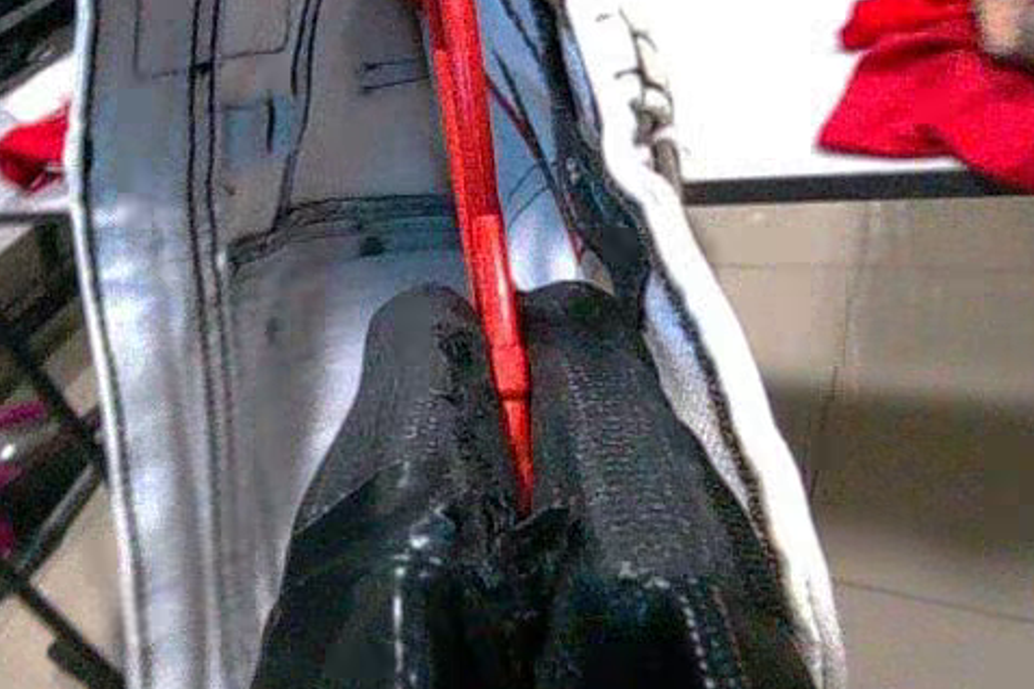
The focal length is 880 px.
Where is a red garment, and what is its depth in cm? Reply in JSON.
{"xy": [27, 154], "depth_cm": 75.2}
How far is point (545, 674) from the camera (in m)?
0.06
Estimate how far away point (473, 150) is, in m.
0.09
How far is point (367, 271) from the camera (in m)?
0.18
